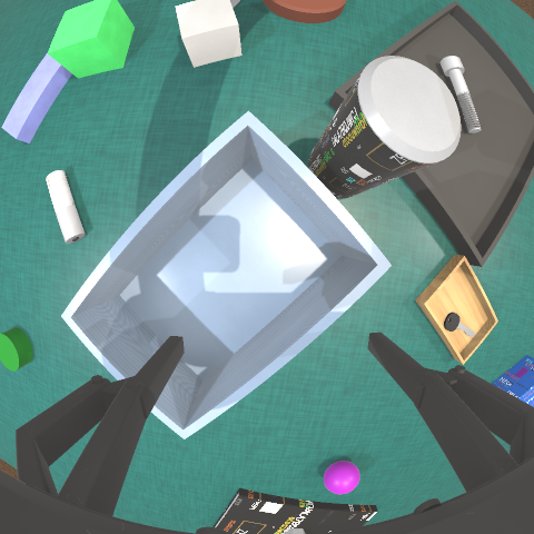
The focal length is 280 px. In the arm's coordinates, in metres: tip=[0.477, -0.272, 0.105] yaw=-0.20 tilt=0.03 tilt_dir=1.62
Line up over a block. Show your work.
Block: pixel (209, 30)
Spot straight below the gripper: (271, 303)
Gap right in the image ≈ -0.048 m
Gap up in the image ≈ 0.226 m
Image right, in the arm's axes = (cos(yaw), sin(yaw)) = (cos(-0.20), sin(-0.20)) = (0.980, -0.199)
Image up, in the arm's axes = (-sin(yaw), cos(yaw)) = (0.199, 0.980)
Move = gap right * image right + gap up * image up = -0.048 * (0.980, -0.199) + 0.226 * (0.199, 0.980) = (-0.002, 0.231) m
Goal = tip + move = (0.477, -0.272) + (-0.002, 0.231) = (0.475, -0.041) m
Length of the move = sqrt((-0.002)^2 + 0.231^2) = 0.231 m
Lined up to begin with (within 0.02 m)? 0.231 >= 0.02, so no
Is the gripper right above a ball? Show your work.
Ball: pixel (342, 477)
Spot straight below the gripper: (271, 303)
Gap right in the image ≈ 0.075 m
Gap up in the image ≈ -0.187 m
Image right, in the arm's axes = (cos(yaw), sin(yaw)) = (cos(-0.20), sin(-0.20)) = (0.980, -0.199)
Image up, in the arm's axes = (-sin(yaw), cos(yaw)) = (0.199, 0.980)
Move = gap right * image right + gap up * image up = 0.075 * (0.980, -0.199) + (-0.187) * (0.199, 0.980) = (0.036, -0.198) m
Goal = tip + move = (0.477, -0.272) + (0.036, -0.198) = (0.513, -0.470) m
Length of the move = sqrt(0.036^2 + (-0.198)^2) = 0.201 m
Lined up (within 0.02 m)? 0.201 >= 0.02, so no
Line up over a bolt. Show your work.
Bolt: pixel (461, 91)
Spot straight below the gripper: (271, 303)
Gap right in the image ≈ 0.197 m
Gap up in the image ≈ 0.210 m
Image right, in the arm's axes = (cos(yaw), sin(yaw)) = (cos(-0.20), sin(-0.20)) = (0.980, -0.199)
Image up, in the arm's axes = (-sin(yaw), cos(yaw)) = (0.199, 0.980)
Move = gap right * image right + gap up * image up = 0.197 * (0.980, -0.199) + 0.210 * (0.199, 0.980) = (0.235, 0.167) m
Goal = tip + move = (0.477, -0.272) + (0.235, 0.167) = (0.712, -0.105) m
Length of the move = sqrt(0.235^2 + 0.167^2) = 0.288 m
Lined up to begin with (within 0.02 m)? 0.288 >= 0.02, so no
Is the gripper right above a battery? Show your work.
Battery: pixel (65, 207)
Spot straight below the gripper: (271, 303)
Gap right in the image ≈ -0.186 m
Gap up in the image ≈ 0.089 m
Image right, in the arm's axes = (cos(yaw), sin(yaw)) = (cos(-0.20), sin(-0.20)) = (0.980, -0.199)
Image up, in the arm's axes = (-sin(yaw), cos(yaw)) = (0.199, 0.980)
Move = gap right * image right + gap up * image up = -0.186 * (0.980, -0.199) + 0.089 * (0.199, 0.980) = (-0.165, 0.124) m
Goal = tip + move = (0.477, -0.272) + (-0.165, 0.124) = (0.312, -0.148) m
Length of the move = sqrt((-0.165)^2 + 0.124^2) = 0.206 m
Lined up (within 0.02 m)? 0.206 >= 0.02, so no
